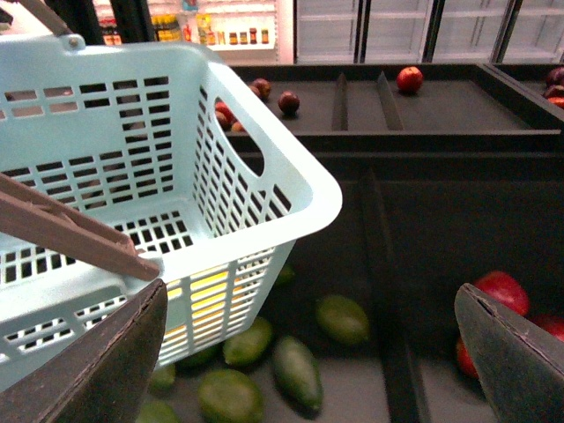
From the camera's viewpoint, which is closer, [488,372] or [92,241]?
[488,372]

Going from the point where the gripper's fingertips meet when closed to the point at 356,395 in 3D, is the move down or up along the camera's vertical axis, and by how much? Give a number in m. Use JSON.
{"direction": "down", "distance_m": 0.202}

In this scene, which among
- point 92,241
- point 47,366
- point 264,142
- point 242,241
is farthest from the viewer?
point 264,142

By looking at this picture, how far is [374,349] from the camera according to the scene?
49.0cm

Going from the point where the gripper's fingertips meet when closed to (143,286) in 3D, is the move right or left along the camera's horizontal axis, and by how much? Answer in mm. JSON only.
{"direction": "left", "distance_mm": 74}

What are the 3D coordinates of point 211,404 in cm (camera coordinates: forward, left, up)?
(35.5, 7.3, -19.2)

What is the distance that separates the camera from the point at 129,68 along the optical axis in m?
0.352

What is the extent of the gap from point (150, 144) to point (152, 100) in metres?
0.051

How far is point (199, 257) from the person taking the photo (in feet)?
0.591

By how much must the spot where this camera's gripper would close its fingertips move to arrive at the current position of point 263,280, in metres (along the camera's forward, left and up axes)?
(0.162, 0.022, -0.026)

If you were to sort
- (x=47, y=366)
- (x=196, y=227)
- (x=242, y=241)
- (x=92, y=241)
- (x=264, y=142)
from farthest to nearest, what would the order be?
1. (x=196, y=227)
2. (x=264, y=142)
3. (x=242, y=241)
4. (x=92, y=241)
5. (x=47, y=366)

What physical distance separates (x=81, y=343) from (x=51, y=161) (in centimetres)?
36.3

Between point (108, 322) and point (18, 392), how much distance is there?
20mm

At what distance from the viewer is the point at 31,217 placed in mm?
130

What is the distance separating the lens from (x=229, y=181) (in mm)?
363

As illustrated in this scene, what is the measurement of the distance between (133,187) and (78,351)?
390 millimetres

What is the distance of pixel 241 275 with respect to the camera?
0.759 ft

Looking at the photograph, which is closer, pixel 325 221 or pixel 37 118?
pixel 325 221

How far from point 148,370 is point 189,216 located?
0.372m

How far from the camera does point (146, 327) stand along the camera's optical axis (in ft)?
0.278

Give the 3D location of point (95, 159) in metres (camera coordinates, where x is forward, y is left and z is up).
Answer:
(0.385, 0.206, 0.062)

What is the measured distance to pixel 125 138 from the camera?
0.398 m

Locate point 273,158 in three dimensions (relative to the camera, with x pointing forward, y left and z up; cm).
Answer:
(27.0, 0.7, 4.4)

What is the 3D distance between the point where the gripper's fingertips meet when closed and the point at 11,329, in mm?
140

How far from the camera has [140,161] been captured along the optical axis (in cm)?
42.3

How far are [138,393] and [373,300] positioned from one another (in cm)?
50.2
